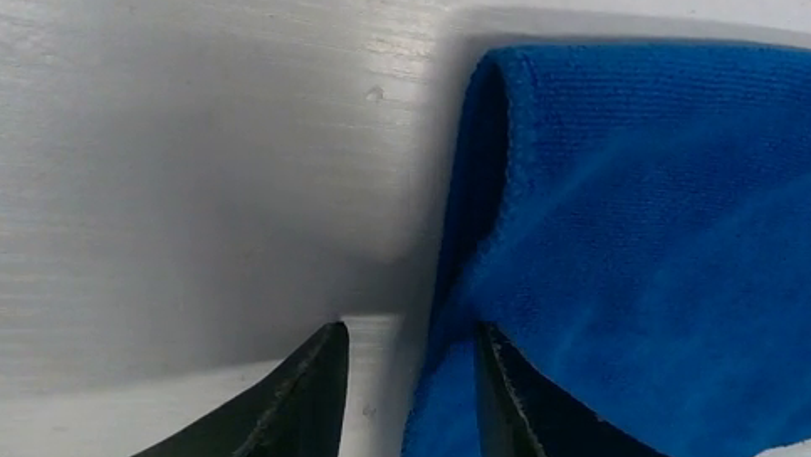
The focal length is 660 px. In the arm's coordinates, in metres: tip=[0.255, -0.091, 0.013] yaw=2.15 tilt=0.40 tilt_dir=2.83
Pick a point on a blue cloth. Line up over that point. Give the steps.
Blue cloth: at (717, 234)
Going straight down, the gripper lands at: (405, 311)
Offset right in the image ≈ 0.083 m
Offset up in the image ≈ 0.007 m
Image right, in the arm's axes = (cos(yaw), sin(yaw)) = (cos(2.15), sin(2.15)) = (-0.547, 0.837)
Image up, in the arm's axes = (-sin(yaw), cos(yaw)) = (-0.837, -0.547)
Move = offset right · image right + offset up · image up = 0.083 · (-0.547, 0.837) + 0.007 · (-0.837, -0.547) = (-0.051, 0.066) m
Target = tip + move = (0.255, -0.091) + (-0.051, 0.066) = (0.204, -0.025) m
Length of the move = √((-0.051)² + 0.066²) = 0.083 m
Lined up already (within 0.02 m)? 0.083 ≥ 0.02, so no
